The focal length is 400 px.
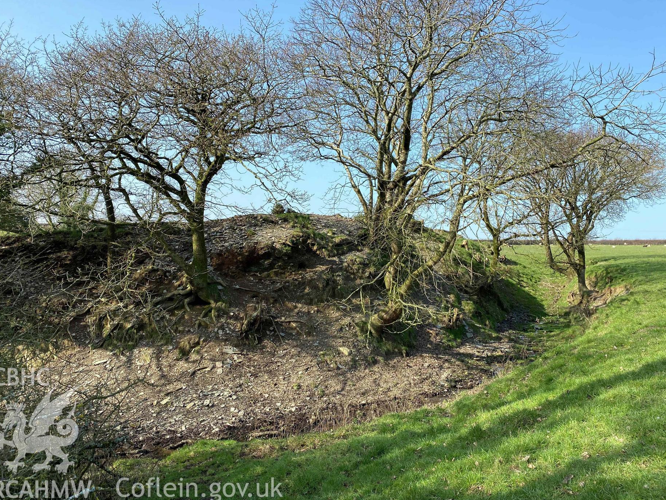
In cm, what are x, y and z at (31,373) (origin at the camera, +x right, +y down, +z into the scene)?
(-395, 162, 520)

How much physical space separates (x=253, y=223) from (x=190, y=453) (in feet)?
31.7

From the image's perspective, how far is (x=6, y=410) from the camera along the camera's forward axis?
15.0 feet

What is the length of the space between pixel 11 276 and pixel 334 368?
7.59m

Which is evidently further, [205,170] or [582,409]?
[205,170]

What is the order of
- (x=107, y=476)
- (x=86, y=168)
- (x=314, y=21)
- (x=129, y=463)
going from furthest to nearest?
(x=314, y=21) > (x=86, y=168) > (x=129, y=463) > (x=107, y=476)

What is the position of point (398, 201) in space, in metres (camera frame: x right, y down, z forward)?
(1.82, -1.35, 11.05)

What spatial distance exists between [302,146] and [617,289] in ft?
51.5

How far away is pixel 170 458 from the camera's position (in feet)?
24.6

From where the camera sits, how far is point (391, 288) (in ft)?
37.7

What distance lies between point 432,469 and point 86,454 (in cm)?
469

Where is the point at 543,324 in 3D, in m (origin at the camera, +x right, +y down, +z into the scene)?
(9.00, 3.18, 17.01)

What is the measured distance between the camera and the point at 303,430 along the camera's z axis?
8.81 m

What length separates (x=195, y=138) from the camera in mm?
10087

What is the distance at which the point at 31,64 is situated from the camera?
11.0 metres

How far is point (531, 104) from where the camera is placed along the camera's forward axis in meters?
11.2

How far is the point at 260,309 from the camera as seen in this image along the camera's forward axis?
1174 cm

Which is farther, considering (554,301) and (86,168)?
(554,301)

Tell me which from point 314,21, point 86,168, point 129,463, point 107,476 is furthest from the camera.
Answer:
point 314,21

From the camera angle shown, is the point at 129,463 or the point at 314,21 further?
the point at 314,21

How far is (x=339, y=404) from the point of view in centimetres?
977

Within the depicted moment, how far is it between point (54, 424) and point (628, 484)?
6597 millimetres

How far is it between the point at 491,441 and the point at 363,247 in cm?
1029
